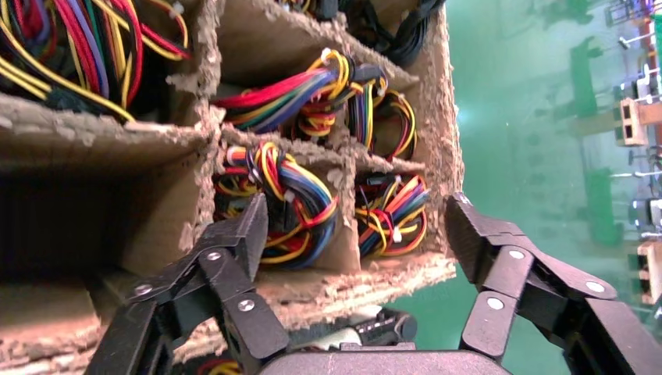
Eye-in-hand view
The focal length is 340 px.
Report the depth value at the spot at pixel (265, 144). (Unit: millimetres) Digits only. 191
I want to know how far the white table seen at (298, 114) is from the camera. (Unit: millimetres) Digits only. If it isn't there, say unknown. unknown
Nearer to camera: the ragged divider seen at (344, 167), or the spot at pixel (48, 162)? If it isn't there, say unknown. spot at pixel (48, 162)
